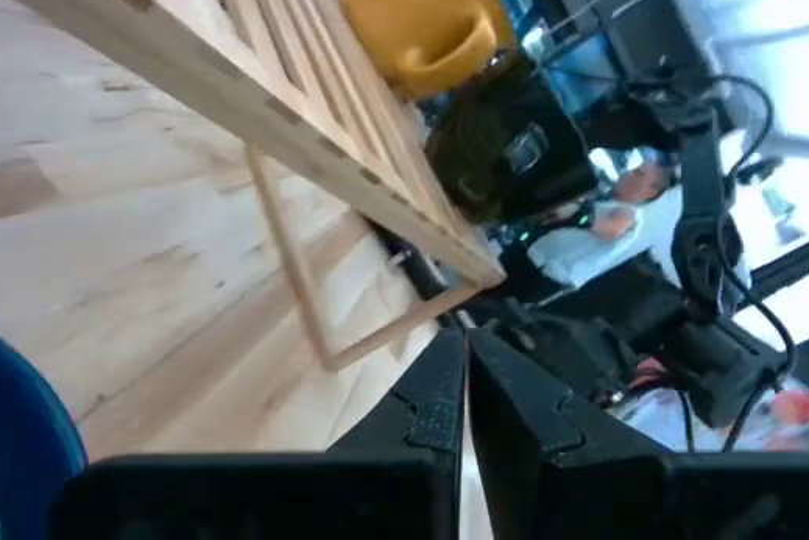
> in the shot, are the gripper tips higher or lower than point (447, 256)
lower
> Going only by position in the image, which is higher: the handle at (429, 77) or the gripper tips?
the handle at (429, 77)
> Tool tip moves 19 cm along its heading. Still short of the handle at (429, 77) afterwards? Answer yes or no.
yes
